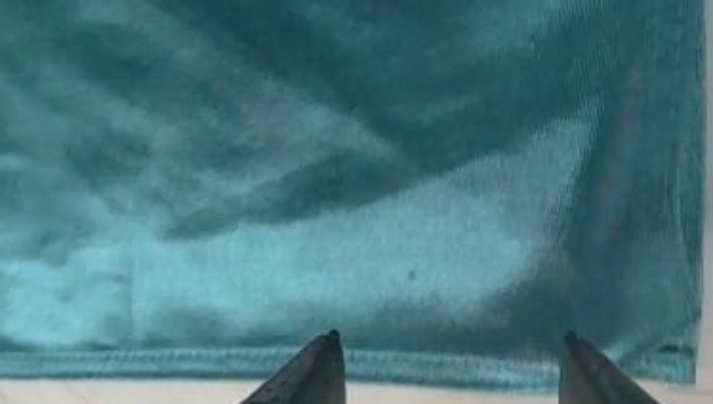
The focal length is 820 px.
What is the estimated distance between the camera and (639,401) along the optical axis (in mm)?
107

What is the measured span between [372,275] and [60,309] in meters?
0.088

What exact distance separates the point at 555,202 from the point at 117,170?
9.2cm

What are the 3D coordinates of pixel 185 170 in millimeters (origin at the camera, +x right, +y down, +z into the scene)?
(-34, -6, 174)

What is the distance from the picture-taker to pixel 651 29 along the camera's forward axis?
126mm

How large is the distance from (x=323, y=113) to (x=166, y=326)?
7.8cm

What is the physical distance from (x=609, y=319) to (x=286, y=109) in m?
0.074

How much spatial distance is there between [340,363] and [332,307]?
0.043 m

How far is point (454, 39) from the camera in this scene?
0.138 metres

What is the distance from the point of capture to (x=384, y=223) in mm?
164

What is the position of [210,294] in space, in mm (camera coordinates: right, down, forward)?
(-33, 21, 192)

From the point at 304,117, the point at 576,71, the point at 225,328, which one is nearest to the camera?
the point at 576,71

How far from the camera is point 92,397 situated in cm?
23.3

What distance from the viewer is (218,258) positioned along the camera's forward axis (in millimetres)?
185

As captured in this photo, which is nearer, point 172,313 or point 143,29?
point 143,29

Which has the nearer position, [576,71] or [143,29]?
[576,71]

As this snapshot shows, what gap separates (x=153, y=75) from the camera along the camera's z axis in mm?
163

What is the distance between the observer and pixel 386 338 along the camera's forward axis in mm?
181

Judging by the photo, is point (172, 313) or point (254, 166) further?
point (172, 313)

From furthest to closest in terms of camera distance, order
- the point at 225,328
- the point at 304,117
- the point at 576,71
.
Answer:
1. the point at 225,328
2. the point at 304,117
3. the point at 576,71

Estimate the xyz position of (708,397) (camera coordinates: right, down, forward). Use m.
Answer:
(0.074, 0.041, 0.162)

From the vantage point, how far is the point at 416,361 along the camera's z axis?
0.598ft
